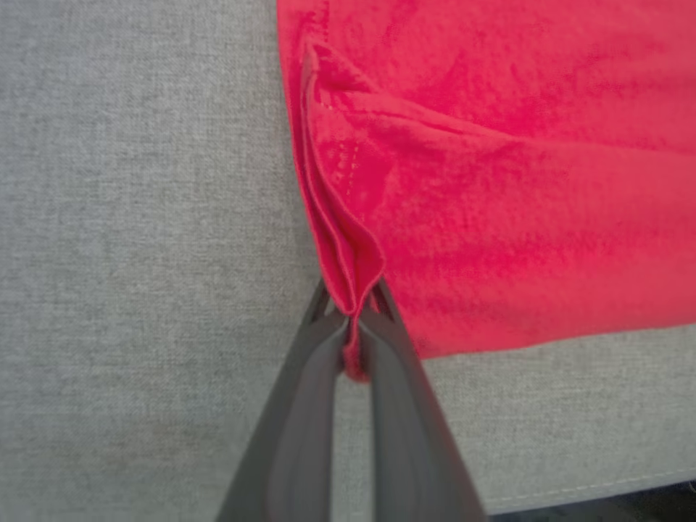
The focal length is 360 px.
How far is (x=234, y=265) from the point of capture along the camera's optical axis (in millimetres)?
111

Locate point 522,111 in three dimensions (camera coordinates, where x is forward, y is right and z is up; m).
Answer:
(0.124, 0.062, 0.053)

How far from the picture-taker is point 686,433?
0.443 ft

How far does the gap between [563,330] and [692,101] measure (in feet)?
0.345

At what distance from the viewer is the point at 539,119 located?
0.408 ft

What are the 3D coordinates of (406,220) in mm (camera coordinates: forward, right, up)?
(114, 19, 13)

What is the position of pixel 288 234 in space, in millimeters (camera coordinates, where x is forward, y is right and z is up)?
(113, -19, 9)

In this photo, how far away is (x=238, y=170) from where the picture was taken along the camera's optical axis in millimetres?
111

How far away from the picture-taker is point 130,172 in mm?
107

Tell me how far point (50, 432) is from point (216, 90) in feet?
0.393

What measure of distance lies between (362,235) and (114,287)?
78mm

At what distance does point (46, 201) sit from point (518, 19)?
6.75 inches

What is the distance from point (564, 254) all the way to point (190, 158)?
12.9cm

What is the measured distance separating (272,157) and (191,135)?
0.027m

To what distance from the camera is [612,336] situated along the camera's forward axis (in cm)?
12.8

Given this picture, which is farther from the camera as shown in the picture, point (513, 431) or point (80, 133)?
point (513, 431)

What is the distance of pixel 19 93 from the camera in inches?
4.13

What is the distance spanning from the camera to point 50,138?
105 mm

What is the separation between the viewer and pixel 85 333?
105 millimetres

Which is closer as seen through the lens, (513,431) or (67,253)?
(67,253)
